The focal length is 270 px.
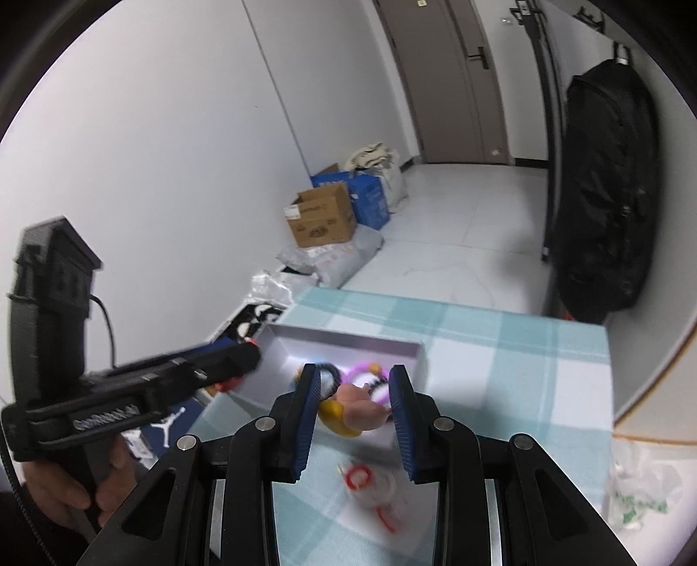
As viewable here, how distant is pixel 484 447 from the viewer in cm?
6.8

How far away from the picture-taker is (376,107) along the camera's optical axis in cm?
167.7

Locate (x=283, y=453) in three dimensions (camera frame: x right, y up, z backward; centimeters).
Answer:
(-2.1, -4.5, -6.8)

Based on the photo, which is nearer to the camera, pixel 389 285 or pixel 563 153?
pixel 563 153

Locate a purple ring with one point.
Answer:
(362, 375)

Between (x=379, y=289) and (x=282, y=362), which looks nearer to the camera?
(x=282, y=362)

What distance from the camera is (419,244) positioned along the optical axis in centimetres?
123.6

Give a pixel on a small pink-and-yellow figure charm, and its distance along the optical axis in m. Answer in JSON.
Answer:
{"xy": [353, 412], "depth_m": 0.113}

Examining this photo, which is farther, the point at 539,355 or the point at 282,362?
the point at 282,362

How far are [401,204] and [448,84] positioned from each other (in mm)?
1304

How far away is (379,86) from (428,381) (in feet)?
7.551

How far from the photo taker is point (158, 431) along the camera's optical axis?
65.0 centimetres

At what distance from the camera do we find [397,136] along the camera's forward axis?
6.549ft

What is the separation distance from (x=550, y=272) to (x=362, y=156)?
1.099m

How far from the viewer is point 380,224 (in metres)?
1.423

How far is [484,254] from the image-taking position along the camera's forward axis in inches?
41.38

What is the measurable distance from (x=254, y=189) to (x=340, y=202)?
15.13 inches

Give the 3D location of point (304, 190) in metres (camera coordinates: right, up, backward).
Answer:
(-0.245, 0.547, -1.224)

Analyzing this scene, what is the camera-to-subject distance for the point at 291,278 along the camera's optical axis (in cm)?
111.8
